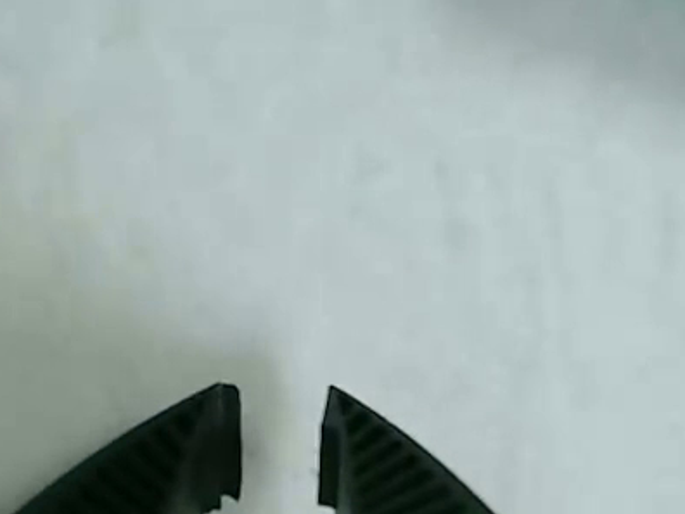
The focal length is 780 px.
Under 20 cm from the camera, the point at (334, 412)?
yep
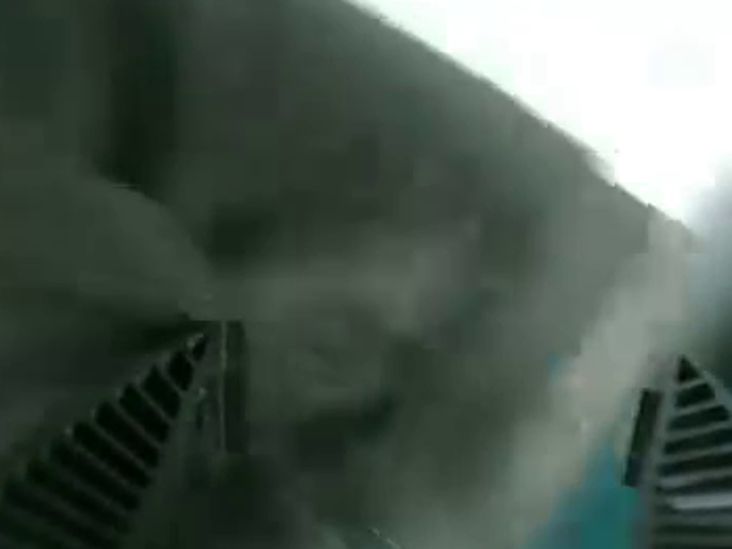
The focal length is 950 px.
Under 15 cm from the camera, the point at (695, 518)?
yep
